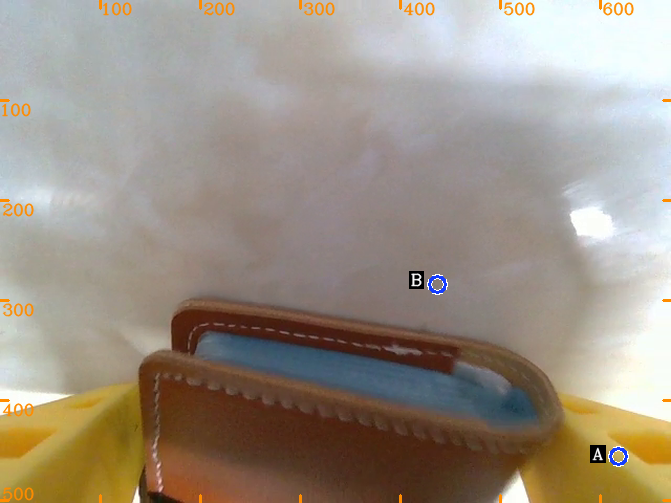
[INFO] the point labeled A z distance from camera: 6.2 centimeters.
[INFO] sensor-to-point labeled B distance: 8.1 centimeters.
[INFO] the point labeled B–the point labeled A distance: 3.8 centimeters.
